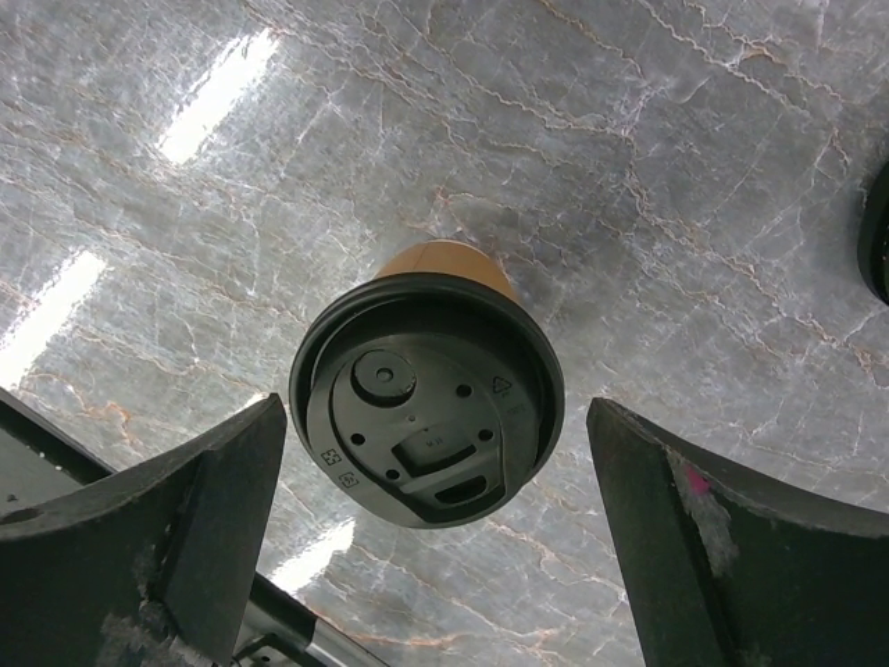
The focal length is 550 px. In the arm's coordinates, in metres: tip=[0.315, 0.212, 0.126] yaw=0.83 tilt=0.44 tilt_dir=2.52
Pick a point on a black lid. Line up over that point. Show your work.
Black lid: at (427, 388)
Spot straight below the gripper: (437, 391)
Gap right in the image: about -0.004 m
Gap up in the image: about 0.001 m
Image right, in the arm's axes = (cos(yaw), sin(yaw)) = (cos(0.83), sin(0.83)) = (0.675, 0.738)
Image up, in the arm's axes = (-sin(yaw), cos(yaw)) = (-0.738, 0.675)
Move = gap right * image right + gap up * image up = -0.004 * (0.675, 0.738) + 0.001 * (-0.738, 0.675) = (-0.003, -0.002) m
New position = tip + move = (0.315, 0.212) + (-0.003, -0.002) = (0.312, 0.210) m
Distance to move = sqrt((-0.003)^2 + (-0.002)^2) = 0.004 m
Lined up before the move (within 0.02 m)? 0.004 < 0.02, so yes
